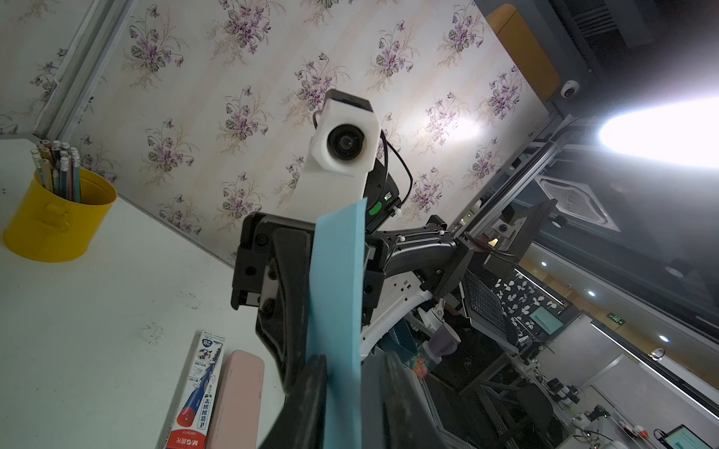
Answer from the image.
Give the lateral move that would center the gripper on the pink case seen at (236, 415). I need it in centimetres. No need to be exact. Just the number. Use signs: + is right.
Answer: -19
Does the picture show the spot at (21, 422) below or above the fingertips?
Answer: below
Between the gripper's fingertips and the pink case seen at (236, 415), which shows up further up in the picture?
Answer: the gripper's fingertips
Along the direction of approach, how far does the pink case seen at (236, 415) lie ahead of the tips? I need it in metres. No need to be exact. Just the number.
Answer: 0.16
